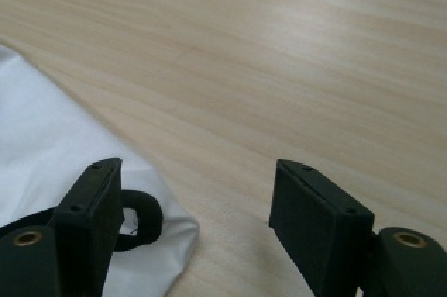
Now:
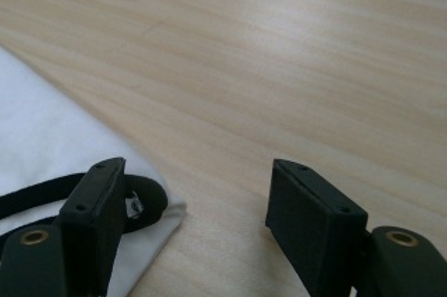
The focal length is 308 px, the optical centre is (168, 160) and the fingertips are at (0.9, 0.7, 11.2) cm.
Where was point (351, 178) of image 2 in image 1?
[373, 199]
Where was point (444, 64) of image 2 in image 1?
out of view
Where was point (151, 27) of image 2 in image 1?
[184, 53]
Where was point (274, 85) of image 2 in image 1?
[299, 109]
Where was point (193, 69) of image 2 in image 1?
[224, 94]
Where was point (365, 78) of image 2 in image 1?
[386, 102]
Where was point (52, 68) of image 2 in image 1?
[94, 91]
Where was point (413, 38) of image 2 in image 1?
[433, 64]
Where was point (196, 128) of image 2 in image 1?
[226, 151]
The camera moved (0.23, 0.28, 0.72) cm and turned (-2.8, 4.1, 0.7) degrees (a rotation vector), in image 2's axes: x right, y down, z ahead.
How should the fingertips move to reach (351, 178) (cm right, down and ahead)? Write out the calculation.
Match in image 1: (373, 199)
Lens distortion: small
With the camera's turn undone = (373, 199) rotated by (2.8, -4.1, -0.7) degrees = (342, 180)
Shift in x = 342 - 351 = -9 px, too small to triangulate
Depth ≈ 12.0 cm
Right of the camera = (x - centre x) × depth / focal length = (351 - 168) × 12.0 / 308 = 7.1 cm
Down from the camera = (y - centre y) × depth / focal length = (178 - 160) × 12.0 / 308 = 0.7 cm
Offset = (right, down, depth) - fingertips = (7.1, 0.7, 12.0) - (0.9, 0.7, 11.2) = (6.2, 0.0, 0.8) cm
Between the fingers? no
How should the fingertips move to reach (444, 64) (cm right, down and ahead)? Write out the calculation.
Match in image 1: out of view, so can't triangulate
Depth ≈ 14.0 cm
Right of the camera ≈ 12.7 cm
Down from the camera ≈ -4.4 cm
Offset = (right, down, depth) - fingertips = (12.7, -4.4, 14.0) - (0.9, 0.7, 11.2) = (11.8, -5.1, 2.8) cm
Between the fingers? no
